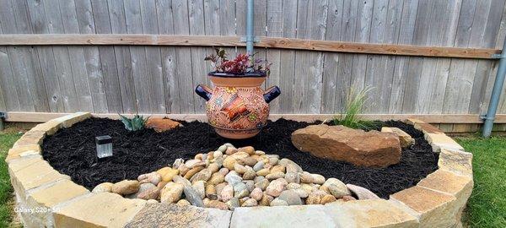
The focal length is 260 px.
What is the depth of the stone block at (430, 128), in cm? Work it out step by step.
Edges: (414, 123), (442, 133)
Real size ≈ 28.5 cm
Apparent size = sqrt((442 - 414)^2 + (133 - 123)^2) = 30 px
Depth = focal length * real size / apparent size = 260 * 28.5 / 30 = 247.0 cm
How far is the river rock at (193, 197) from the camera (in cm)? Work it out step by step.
Edges: (184, 185), (203, 207)
Real size ≈ 15.2 cm
Apparent size = sqrt((203 - 184)^2 + (207 - 185)^2) = 29 px
Depth = focal length * real size / apparent size = 260 * 15.2 / 29 = 136.3 cm
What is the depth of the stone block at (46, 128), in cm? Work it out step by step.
Edges: (28, 131), (61, 122)
Real size ≈ 29.7 cm
Apparent size = sqrt((61 - 28)^2 + (131 - 122)^2) = 34 px
Depth = focal length * real size / apparent size = 260 * 29.7 / 34 = 227.1 cm
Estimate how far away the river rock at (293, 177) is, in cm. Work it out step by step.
Edges: (284, 177), (300, 177)
Real size ≈ 9.1 cm
Apparent size = 300 - 284 = 16 px
Depth = focal length * real size / apparent size = 260 * 9.1 / 16 = 147.9 cm
